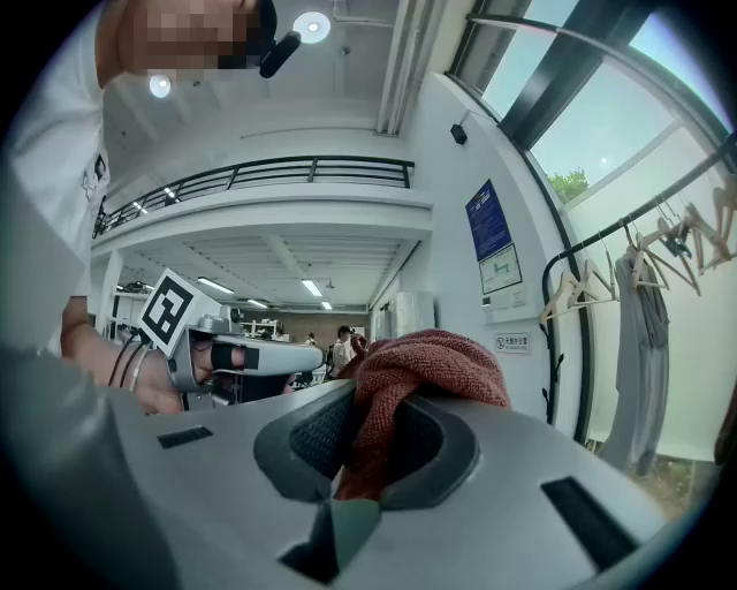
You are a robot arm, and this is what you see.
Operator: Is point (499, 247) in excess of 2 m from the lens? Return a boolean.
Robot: False
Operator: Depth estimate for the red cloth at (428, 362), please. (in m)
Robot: 0.08
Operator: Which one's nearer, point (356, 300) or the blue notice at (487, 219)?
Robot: blue notice at (487, 219)
